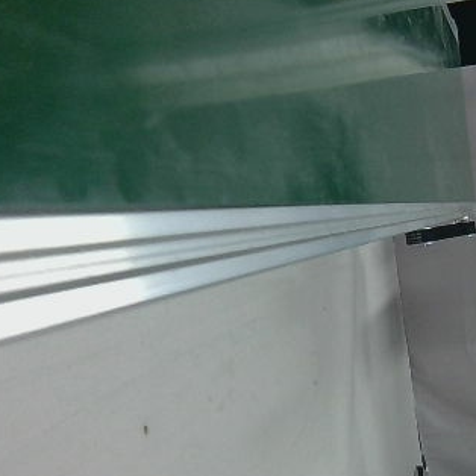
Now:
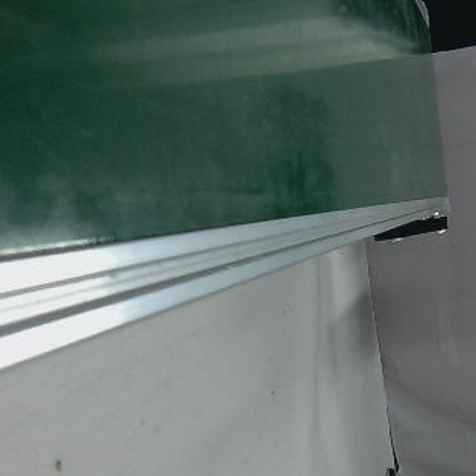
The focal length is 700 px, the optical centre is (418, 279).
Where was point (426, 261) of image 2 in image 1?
[453, 266]
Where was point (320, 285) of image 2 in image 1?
[355, 286]
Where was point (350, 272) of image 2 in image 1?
[382, 275]
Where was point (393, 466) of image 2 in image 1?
[421, 464]
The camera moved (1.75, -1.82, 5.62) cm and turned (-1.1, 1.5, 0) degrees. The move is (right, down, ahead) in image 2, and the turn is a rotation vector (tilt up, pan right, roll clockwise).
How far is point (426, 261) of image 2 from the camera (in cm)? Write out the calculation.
Same point in image 1: (453, 266)
Lens distortion: small
With the camera's turn undone = (453, 266) rotated by (1.1, -1.5, 0) degrees = (435, 253)
Disparity in x = 435 - 426 = 9 px, too small to triangulate
Depth ≈ 135.8 cm
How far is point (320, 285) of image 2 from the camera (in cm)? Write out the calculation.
Same point in image 1: (355, 286)
Lens distortion: small
With the camera's turn undone = (355, 286) rotated by (1.1, -1.5, 0) degrees = (336, 273)
Disparity in x = 336 - 320 = 16 px
Pixels from centre = 336 - 418 = -82 px
Depth = (focal length · move right - pixels from centre · move ahead) / disparity = (700 · 1.75 - (-82) · 5.62) / 16 = (1225 - (-460.84)) / 16 = 1685.84 / 16 = 105.4 cm
